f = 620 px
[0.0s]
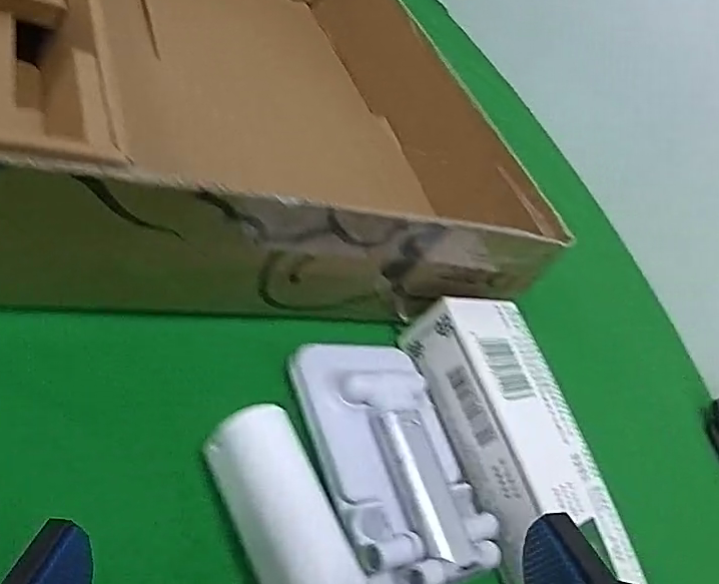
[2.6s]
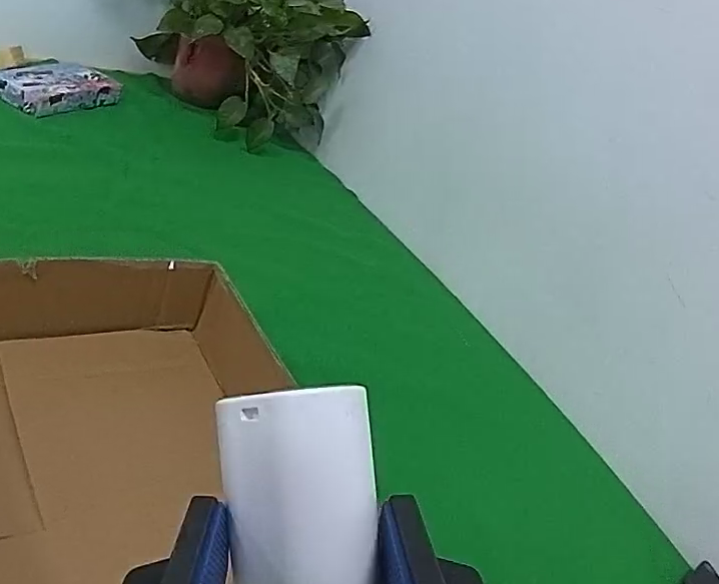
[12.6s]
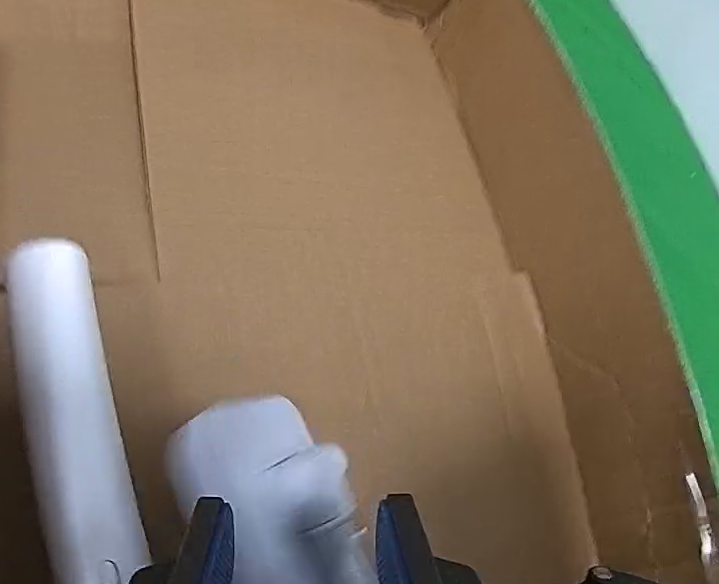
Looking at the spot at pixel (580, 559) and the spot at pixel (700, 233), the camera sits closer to the spot at pixel (580, 559).
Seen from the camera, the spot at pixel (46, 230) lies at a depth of 176 mm.
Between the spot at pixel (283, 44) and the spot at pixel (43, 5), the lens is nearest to the spot at pixel (43, 5).
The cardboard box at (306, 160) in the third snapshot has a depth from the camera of 242 mm.
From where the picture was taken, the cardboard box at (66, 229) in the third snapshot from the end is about 161 mm away.
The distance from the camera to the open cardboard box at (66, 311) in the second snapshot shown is 430 mm.
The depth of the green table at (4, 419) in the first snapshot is 160 mm.
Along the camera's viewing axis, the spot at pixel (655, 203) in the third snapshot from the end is 684 mm out.
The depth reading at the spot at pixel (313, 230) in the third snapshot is 229 mm.
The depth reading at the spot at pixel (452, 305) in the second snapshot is 803 mm.
